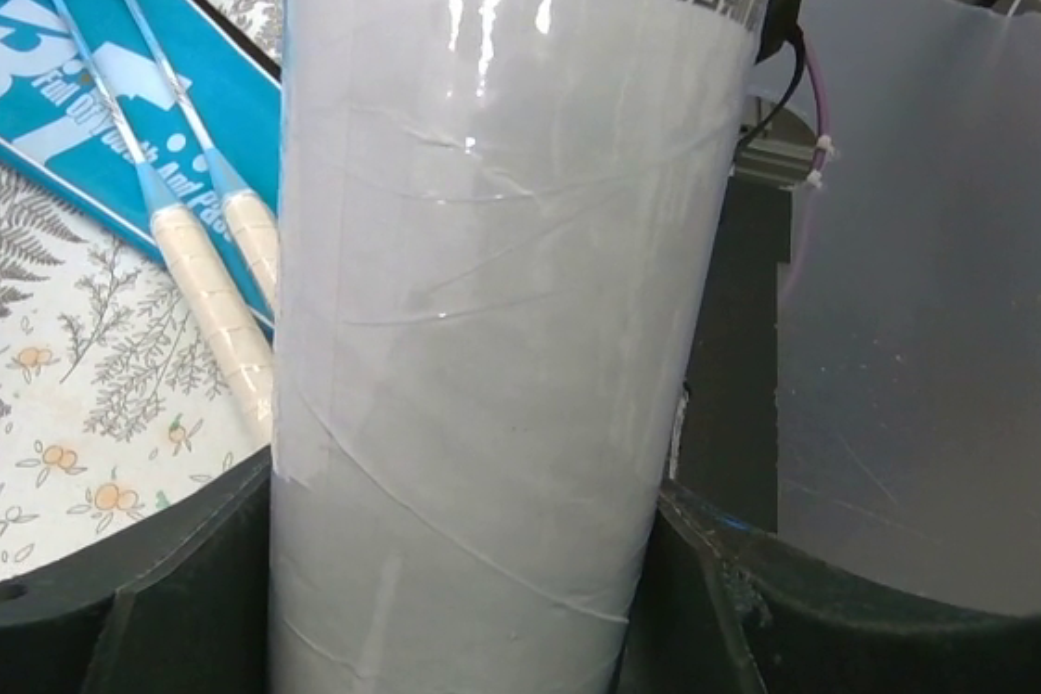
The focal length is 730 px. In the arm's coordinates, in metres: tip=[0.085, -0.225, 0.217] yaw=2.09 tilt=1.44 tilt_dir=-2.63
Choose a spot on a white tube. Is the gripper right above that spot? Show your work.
White tube: at (514, 117)
Where the gripper would land: (453, 462)
Offset right in the picture ~ -0.001 m
Offset up in the picture ~ -0.003 m
Picture right, in the arm's axes = (cos(yaw), sin(yaw)) = (cos(2.09), sin(2.09)) = (-0.496, 0.868)
Picture up, in the arm's axes = (-sin(yaw), cos(yaw)) = (-0.868, -0.496)
Move = offset right * picture right + offset up * picture up = -0.001 * (-0.496, 0.868) + (-0.003) * (-0.868, -0.496) = (0.003, 0.001) m
Target = tip + move = (0.085, -0.225) + (0.003, 0.001) = (0.088, -0.224) m
Distance to move = sqrt(0.003**2 + 0.001**2) = 0.003 m
Lined up (within 0.02 m)? 0.003 < 0.02, so yes
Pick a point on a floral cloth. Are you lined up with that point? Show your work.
Floral cloth: at (56, 403)
Where the gripper would land: (453, 462)
Offset right in the picture ~ -0.186 m
Offset up in the picture ~ 0.116 m
Picture right, in the arm's axes = (cos(yaw), sin(yaw)) = (cos(2.09), sin(2.09)) = (-0.496, 0.868)
Picture up, in the arm's axes = (-sin(yaw), cos(yaw)) = (-0.868, -0.496)
Move = offset right * picture right + offset up * picture up = -0.186 * (-0.496, 0.868) + 0.116 * (-0.868, -0.496) = (-0.008, -0.219) m
Target = tip + move = (0.085, -0.225) + (-0.008, -0.219) = (0.077, -0.444) m
Distance to move = sqrt((-0.008)**2 + (-0.219)**2) = 0.219 m
Lined up (within 0.02 m)? 0.219 >= 0.02, so no
